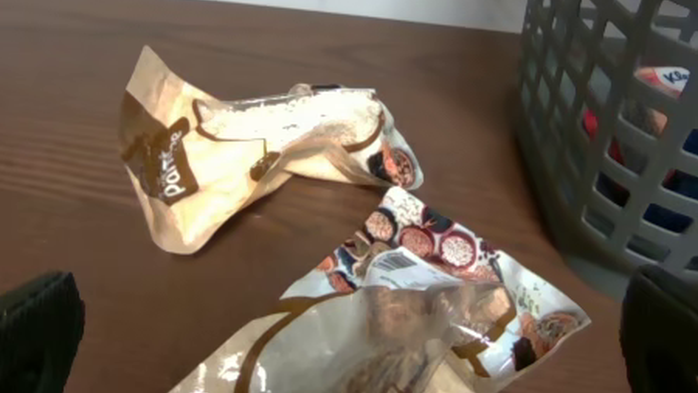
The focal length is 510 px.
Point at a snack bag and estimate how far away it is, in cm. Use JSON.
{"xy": [211, 151], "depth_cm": 33.0}
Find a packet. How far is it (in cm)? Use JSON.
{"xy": [418, 319], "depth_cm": 23.5}
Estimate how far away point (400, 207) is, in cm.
30.3
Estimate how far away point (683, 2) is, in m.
0.192
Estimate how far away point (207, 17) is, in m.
0.576
